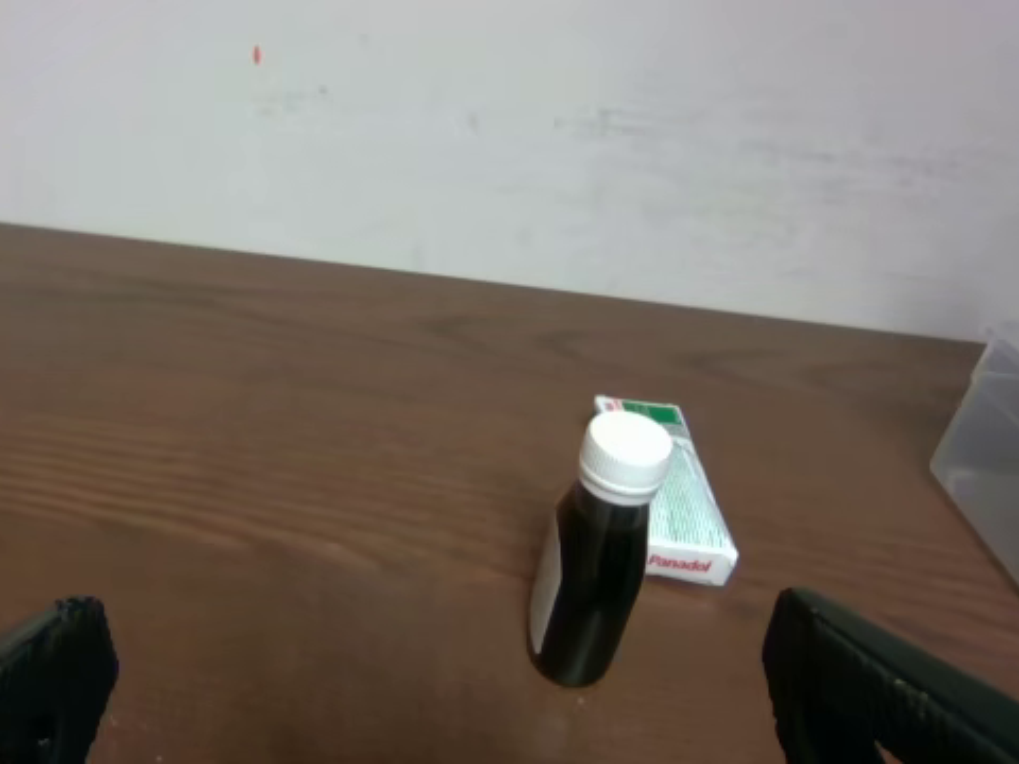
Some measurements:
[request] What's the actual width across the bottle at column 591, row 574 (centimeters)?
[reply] approx. 3.6 centimeters
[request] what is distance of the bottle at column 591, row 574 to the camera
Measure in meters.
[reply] approx. 0.249 meters
